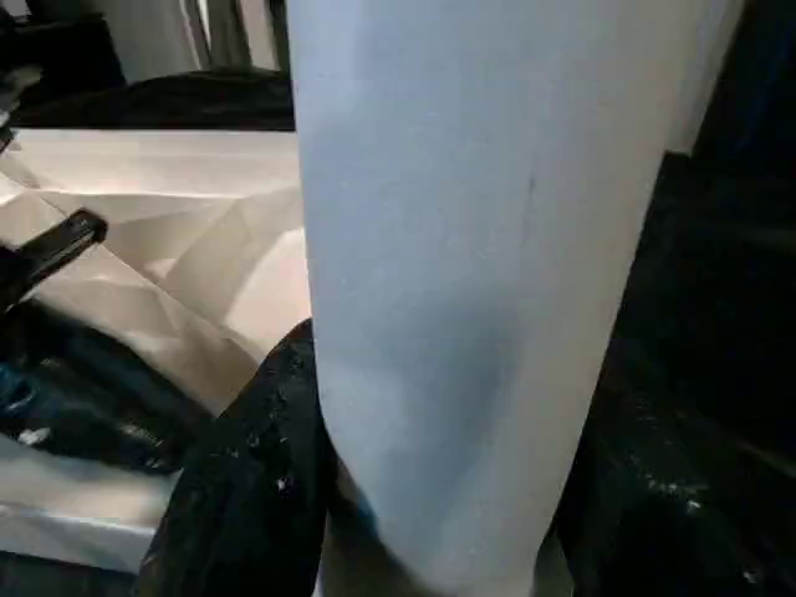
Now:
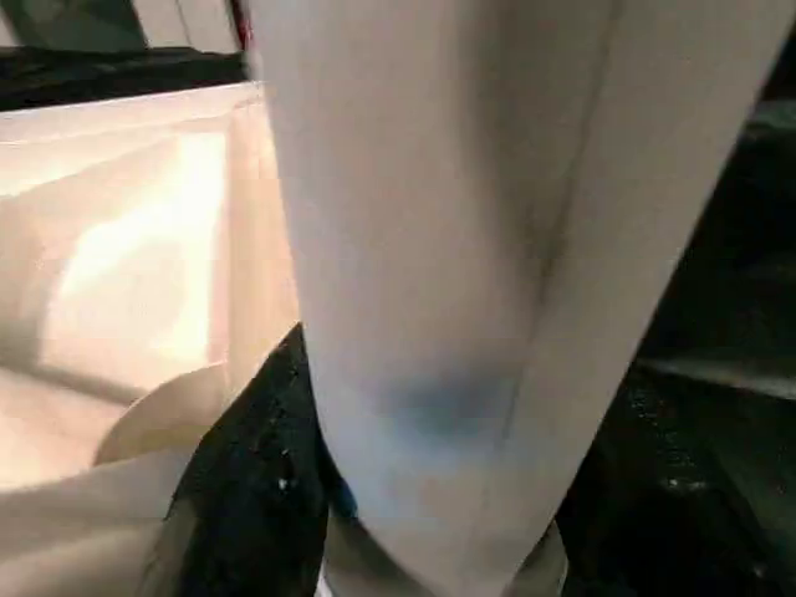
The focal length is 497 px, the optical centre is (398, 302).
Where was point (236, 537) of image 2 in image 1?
on the gripper
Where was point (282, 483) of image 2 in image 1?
on the gripper
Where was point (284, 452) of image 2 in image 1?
on the gripper
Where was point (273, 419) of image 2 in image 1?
on the gripper
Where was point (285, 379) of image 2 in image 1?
on the gripper
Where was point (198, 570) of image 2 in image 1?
on the gripper
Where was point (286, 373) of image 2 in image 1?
on the gripper
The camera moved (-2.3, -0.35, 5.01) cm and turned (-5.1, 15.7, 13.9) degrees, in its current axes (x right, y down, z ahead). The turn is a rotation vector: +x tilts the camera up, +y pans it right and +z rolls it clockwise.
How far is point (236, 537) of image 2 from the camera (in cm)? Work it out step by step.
In image 1: it moves with the camera, so can't triangulate
Depth by eye ≈ 5.7 cm
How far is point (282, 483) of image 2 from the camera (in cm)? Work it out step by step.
In image 1: it moves with the camera, so can't triangulate
Depth by eye ≈ 6.6 cm
